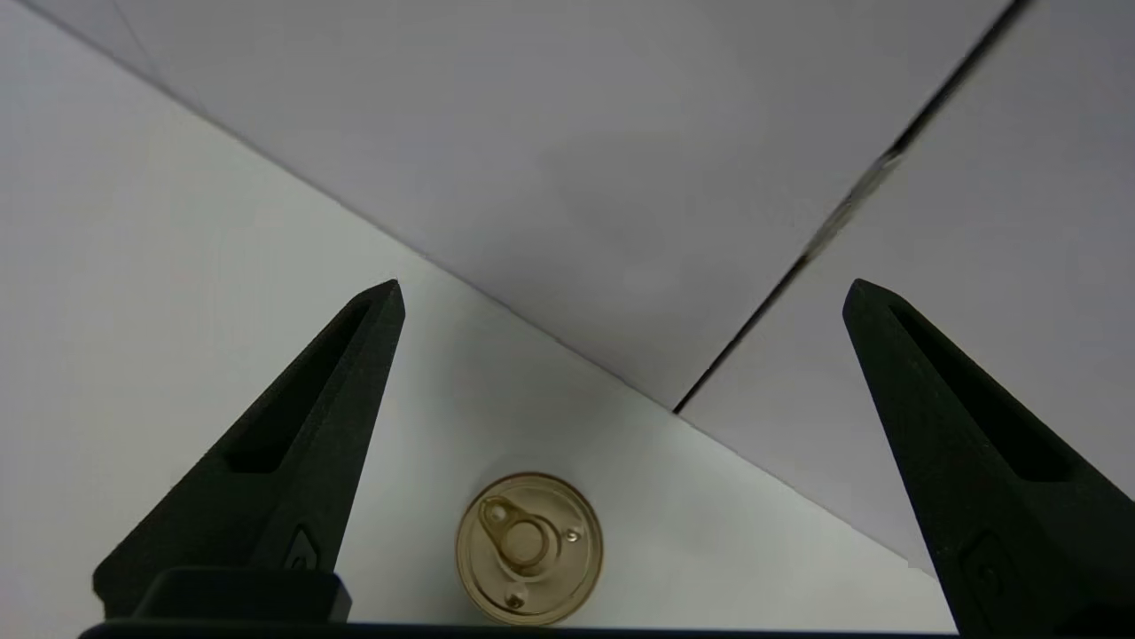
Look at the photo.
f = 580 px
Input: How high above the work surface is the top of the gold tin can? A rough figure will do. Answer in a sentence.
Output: It reaches 4 centimetres.
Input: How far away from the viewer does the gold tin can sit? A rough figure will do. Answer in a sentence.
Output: I'd say 26 centimetres.
